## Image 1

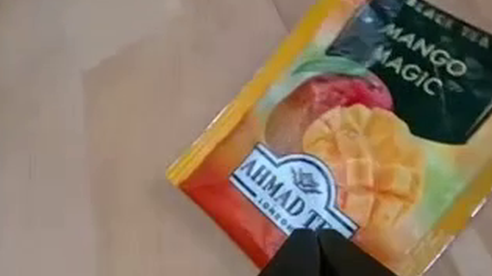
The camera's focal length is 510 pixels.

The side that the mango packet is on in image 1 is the right.
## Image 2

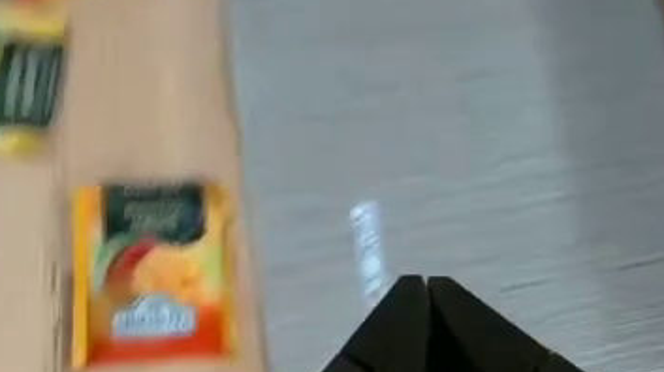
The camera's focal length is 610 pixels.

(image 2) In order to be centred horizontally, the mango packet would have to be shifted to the right.
